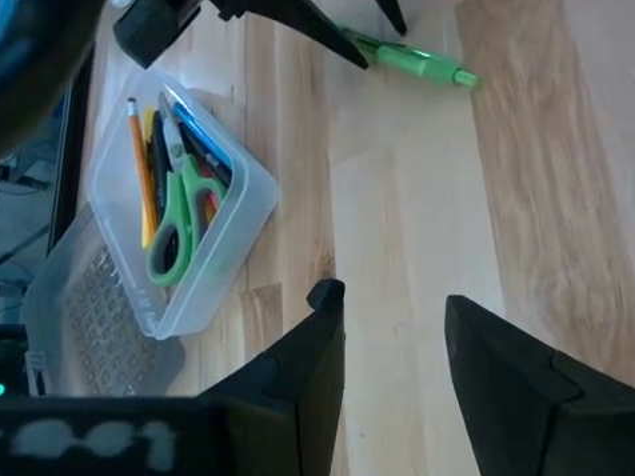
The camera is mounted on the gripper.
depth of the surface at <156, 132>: 364 millimeters
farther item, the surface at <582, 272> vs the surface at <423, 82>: the surface at <423, 82>
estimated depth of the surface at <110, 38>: 560 millimeters
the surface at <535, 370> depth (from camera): 64 millimeters
